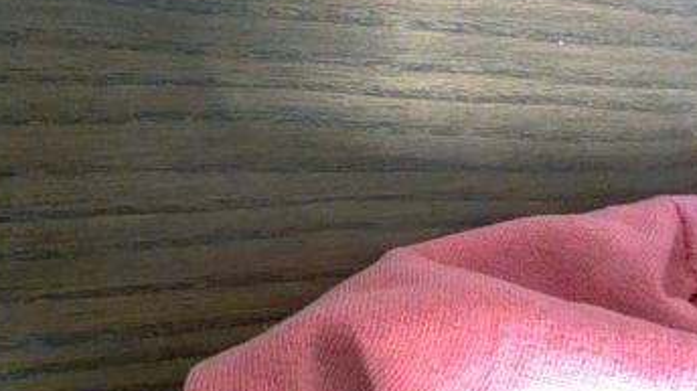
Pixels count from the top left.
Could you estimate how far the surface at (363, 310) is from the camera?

96 mm

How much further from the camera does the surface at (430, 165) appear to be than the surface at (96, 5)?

31 mm

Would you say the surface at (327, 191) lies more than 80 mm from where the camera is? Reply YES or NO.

YES

